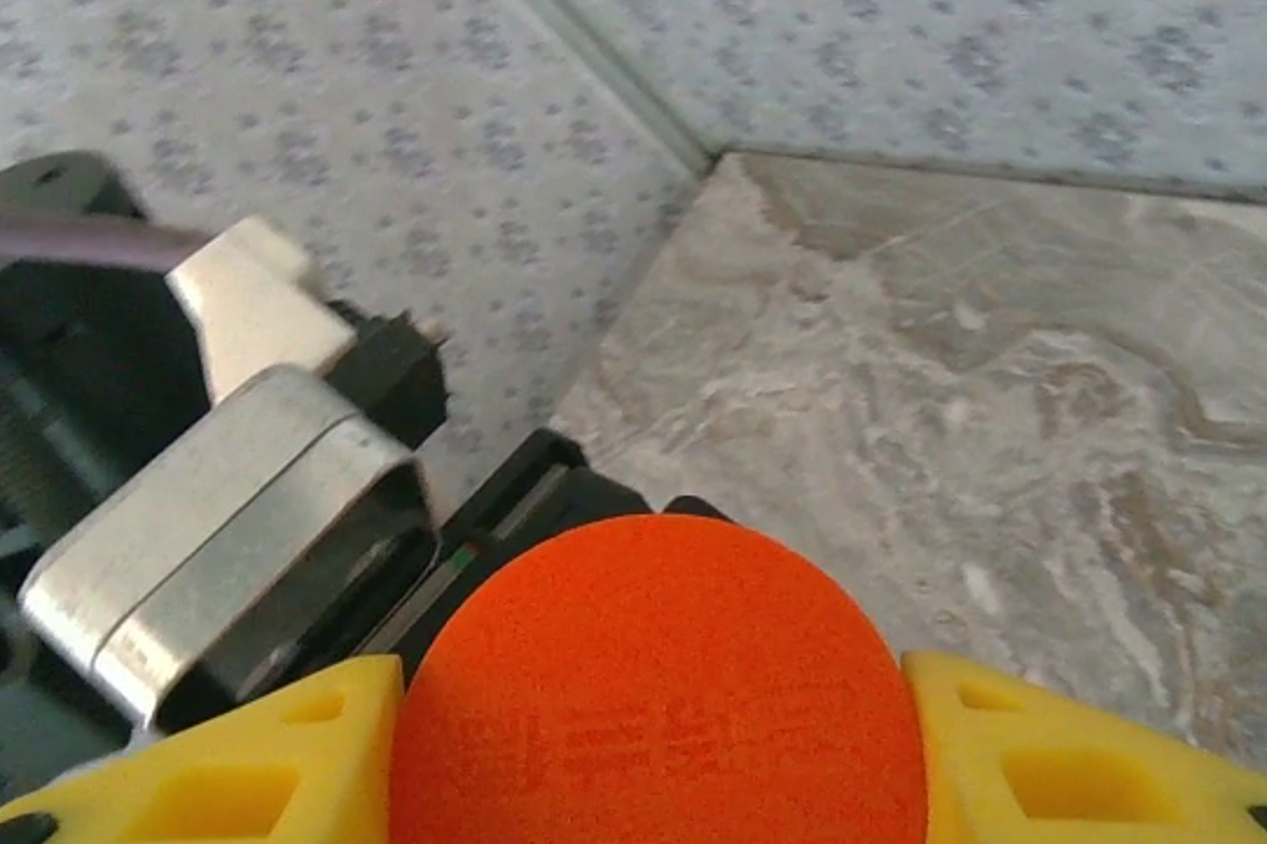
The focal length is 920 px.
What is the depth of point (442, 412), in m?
0.142
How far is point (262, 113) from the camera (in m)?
0.699
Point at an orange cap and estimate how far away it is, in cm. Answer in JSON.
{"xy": [658, 728], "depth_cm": 8.0}
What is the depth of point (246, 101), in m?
0.690
